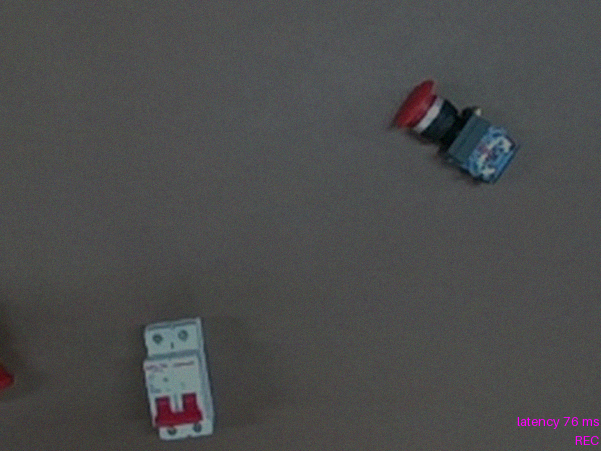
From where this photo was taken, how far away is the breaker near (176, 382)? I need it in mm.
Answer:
Somewhere near 576 millimeters.
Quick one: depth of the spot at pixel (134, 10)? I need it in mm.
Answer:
Around 618 millimeters.
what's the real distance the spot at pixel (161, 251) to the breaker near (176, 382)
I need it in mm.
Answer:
They're about 101 millimeters apart.
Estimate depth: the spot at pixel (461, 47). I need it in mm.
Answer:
Around 628 millimeters.
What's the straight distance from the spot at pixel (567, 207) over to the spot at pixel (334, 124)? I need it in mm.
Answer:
Best guess: 173 millimeters.
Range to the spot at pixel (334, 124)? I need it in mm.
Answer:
It's 628 millimeters away.
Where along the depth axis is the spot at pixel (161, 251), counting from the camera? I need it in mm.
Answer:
629 millimeters, roughly.
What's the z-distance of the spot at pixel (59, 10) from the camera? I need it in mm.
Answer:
Roughly 615 millimeters.
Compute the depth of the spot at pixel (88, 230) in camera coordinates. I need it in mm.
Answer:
It's 626 millimeters away.
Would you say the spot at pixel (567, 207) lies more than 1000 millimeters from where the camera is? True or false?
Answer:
false
